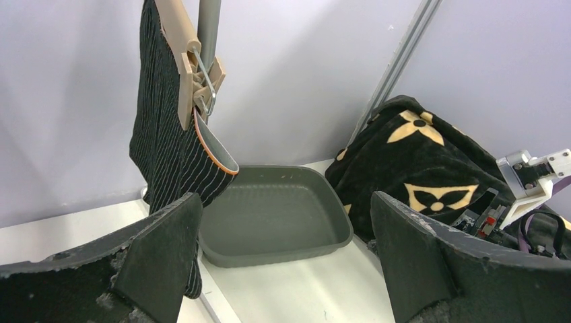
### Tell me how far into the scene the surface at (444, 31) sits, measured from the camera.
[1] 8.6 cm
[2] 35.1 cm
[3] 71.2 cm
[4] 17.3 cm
[3] 71.2 cm

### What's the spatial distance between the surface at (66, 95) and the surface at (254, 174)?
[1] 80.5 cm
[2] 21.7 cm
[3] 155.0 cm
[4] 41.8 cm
[4] 41.8 cm

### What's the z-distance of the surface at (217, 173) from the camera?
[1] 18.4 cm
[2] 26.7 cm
[1] 18.4 cm

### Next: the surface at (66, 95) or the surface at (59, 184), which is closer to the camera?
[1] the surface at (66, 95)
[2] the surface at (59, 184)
[1] the surface at (66, 95)

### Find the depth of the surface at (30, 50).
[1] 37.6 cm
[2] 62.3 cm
[1] 37.6 cm

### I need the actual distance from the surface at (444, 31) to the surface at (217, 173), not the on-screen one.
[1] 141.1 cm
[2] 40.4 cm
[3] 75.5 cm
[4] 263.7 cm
[3] 75.5 cm

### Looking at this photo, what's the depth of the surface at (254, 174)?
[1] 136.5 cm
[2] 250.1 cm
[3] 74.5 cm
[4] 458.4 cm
[3] 74.5 cm

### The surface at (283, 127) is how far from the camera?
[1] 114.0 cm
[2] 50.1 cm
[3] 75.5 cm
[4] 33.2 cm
[3] 75.5 cm

